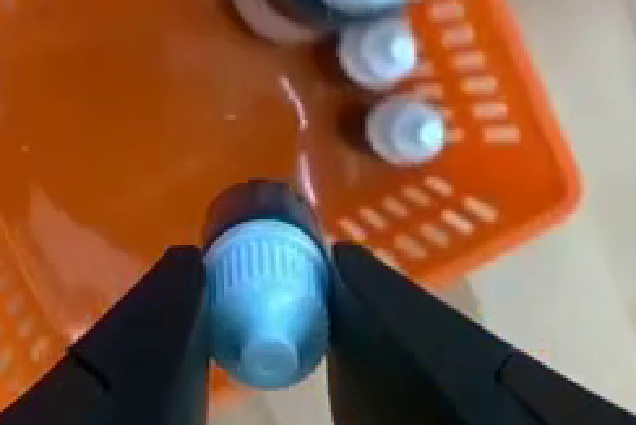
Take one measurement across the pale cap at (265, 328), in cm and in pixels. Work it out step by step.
Real size ≈ 2.0 cm
Endpoints: (265, 220), (265, 387)
Size in pixels = 387 − 220 = 167 px
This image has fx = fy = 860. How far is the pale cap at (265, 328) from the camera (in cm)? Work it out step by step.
Distance = focal length × real size / size in pixels = 860 × 2.0 / 167 = 10.3 cm
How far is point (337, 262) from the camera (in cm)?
10.1
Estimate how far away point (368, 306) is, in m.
0.087
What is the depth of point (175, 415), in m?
0.069
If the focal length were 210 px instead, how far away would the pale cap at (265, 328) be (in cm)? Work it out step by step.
Distance = focal length × real size / size in pixels = 210 × 2.0 / 167 = 2.5 cm
